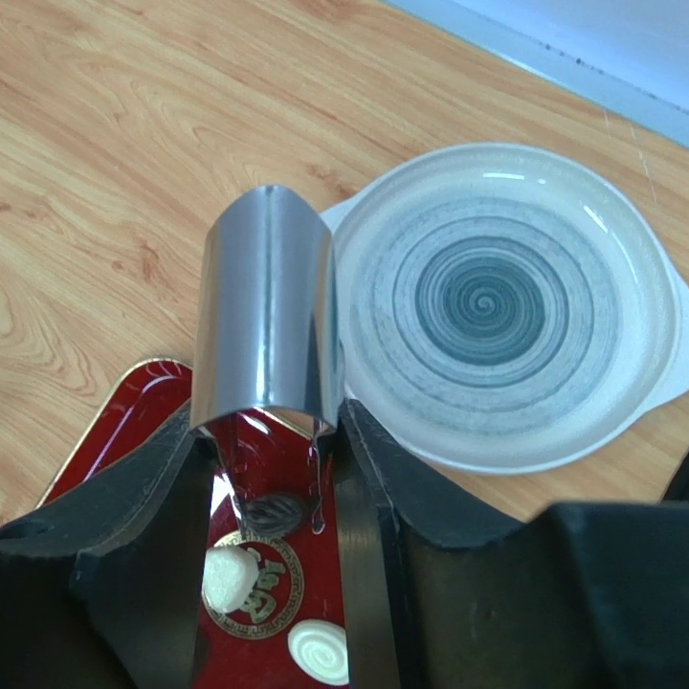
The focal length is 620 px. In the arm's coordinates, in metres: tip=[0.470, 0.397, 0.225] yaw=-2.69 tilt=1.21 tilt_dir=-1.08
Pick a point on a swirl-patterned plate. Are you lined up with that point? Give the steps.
Swirl-patterned plate: at (510, 295)
Spot straight below the gripper: (267, 413)
Gap right in the image ≈ 0.112 m
Gap up in the image ≈ 0.103 m
Image right, in the arm's axes = (cos(yaw), sin(yaw)) = (cos(-2.69), sin(-2.69)) = (-0.900, -0.436)
Image up, in the arm's axes = (-sin(yaw), cos(yaw)) = (0.436, -0.900)
Move = gap right × image right + gap up × image up = 0.112 × (-0.900, -0.436) + 0.103 × (0.436, -0.900) = (-0.056, -0.142) m
New position = tip + move = (0.470, 0.397) + (-0.056, -0.142) = (0.414, 0.255) m
Length of the move = √((-0.056)² + (-0.142)²) = 0.153 m
Lined up (within 0.02 m)? 0.153 ≥ 0.02, so no
